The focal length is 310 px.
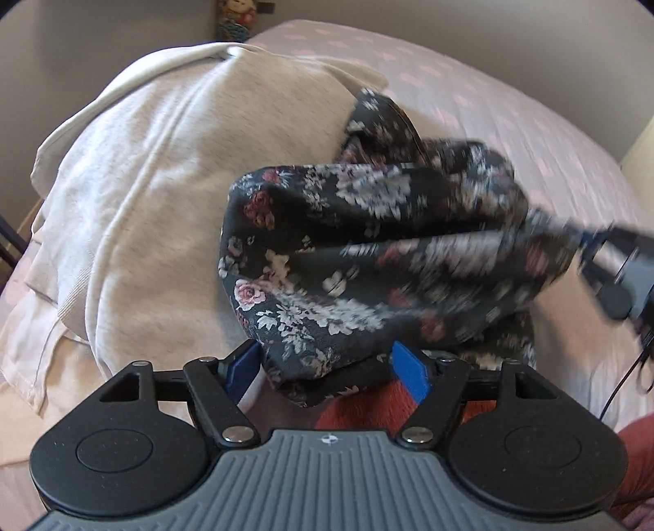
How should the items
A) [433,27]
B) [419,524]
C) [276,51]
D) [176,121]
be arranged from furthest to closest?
[433,27] > [276,51] > [176,121] > [419,524]

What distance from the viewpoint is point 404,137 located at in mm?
321

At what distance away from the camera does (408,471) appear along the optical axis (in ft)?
0.161

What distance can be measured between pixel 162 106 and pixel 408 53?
943 millimetres

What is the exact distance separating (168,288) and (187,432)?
15.0 cm

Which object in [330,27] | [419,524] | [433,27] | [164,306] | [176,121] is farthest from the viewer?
[433,27]

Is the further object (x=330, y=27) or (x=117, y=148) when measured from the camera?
(x=330, y=27)

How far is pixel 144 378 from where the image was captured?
78 millimetres

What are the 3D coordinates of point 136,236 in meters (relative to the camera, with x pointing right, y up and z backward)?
(-0.131, 0.025, -0.176)

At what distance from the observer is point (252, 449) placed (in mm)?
56

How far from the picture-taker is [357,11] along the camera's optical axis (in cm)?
133.9

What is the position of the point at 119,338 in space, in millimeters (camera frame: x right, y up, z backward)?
(-132, -42, -156)

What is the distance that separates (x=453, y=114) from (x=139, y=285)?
27.67 inches

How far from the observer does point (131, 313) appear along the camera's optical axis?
16.4 centimetres

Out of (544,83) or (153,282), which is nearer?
(153,282)

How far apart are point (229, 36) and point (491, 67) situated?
1.672 meters

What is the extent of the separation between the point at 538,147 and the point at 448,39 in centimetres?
128.5

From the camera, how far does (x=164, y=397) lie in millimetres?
84

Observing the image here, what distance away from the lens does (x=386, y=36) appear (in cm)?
90.5

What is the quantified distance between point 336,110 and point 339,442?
12.96 inches

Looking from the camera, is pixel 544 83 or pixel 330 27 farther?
pixel 544 83

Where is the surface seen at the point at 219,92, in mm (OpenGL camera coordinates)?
(-98, 161, -225)

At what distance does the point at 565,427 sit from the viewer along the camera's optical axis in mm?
50
